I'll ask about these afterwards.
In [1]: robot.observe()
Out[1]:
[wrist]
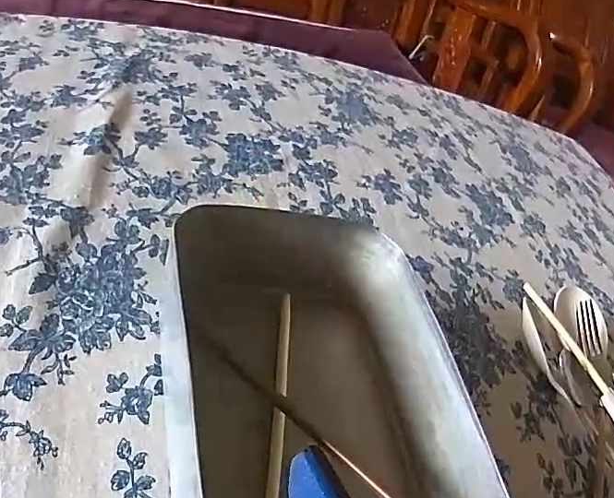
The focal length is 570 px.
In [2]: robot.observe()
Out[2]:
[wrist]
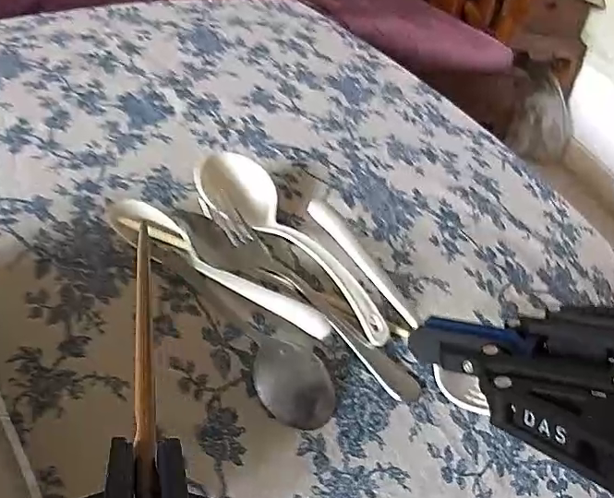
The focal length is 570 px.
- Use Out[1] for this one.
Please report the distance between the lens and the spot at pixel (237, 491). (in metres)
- About 0.216 m.
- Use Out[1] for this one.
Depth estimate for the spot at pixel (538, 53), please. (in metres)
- Maybe 0.829 m.
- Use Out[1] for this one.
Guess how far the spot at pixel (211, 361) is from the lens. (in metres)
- Depth: 0.262 m.
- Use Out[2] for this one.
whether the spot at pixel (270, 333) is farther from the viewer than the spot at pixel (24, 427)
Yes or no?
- yes
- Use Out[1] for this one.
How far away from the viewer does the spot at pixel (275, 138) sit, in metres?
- Estimated at 0.467 m.
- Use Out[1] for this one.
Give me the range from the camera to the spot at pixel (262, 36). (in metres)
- About 1.047 m.
